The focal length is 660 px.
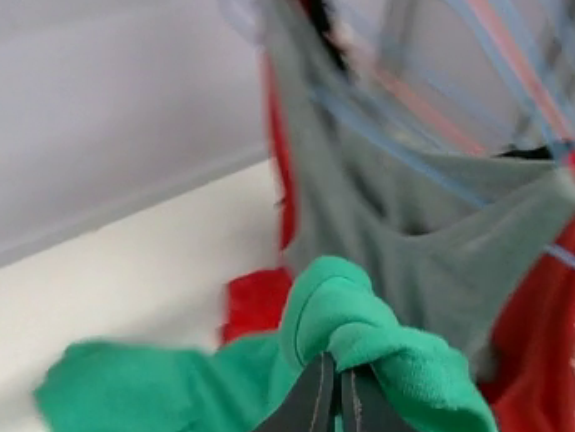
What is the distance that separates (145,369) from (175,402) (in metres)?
0.045

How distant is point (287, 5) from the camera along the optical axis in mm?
484

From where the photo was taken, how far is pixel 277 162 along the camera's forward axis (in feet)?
1.933

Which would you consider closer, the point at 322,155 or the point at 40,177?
the point at 322,155

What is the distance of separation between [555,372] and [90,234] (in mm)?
528

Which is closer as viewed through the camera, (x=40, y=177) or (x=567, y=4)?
(x=567, y=4)

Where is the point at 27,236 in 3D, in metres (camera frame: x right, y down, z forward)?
(-0.289, 0.024, 0.758)

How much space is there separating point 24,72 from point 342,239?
1.110ft

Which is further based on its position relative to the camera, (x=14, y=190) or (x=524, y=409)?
(x=14, y=190)

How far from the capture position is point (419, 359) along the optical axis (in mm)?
136

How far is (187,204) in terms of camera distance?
2.657 feet

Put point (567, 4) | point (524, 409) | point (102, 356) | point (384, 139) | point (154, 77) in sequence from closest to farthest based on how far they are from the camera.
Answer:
point (384, 139) → point (524, 409) → point (567, 4) → point (102, 356) → point (154, 77)

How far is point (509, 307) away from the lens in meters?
0.455

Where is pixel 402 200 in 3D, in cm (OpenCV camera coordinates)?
(8.2, -1.0, 46.4)

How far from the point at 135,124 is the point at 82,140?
0.062 meters

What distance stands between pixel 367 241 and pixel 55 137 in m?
0.367

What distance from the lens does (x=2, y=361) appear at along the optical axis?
643 mm

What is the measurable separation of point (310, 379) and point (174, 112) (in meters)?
0.686

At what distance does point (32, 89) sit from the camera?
66.0 centimetres

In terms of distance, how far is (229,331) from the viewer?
0.656 m

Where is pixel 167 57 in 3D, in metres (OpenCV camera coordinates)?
(-0.125, -0.165, 0.727)

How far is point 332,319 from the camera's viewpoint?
0.157m

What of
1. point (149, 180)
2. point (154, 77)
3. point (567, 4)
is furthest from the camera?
point (149, 180)
